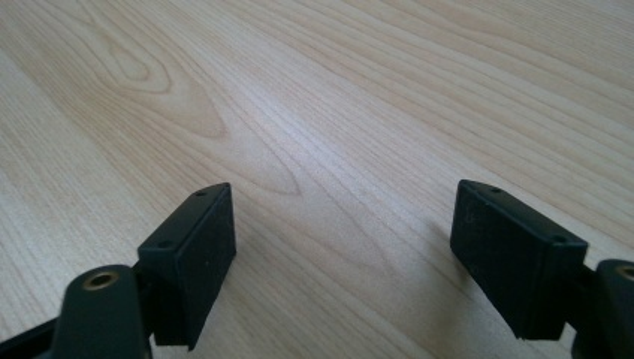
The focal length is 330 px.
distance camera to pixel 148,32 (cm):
16.3
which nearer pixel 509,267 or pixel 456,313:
pixel 509,267
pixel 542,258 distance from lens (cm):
6.2
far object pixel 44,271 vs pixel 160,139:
pixel 160,139
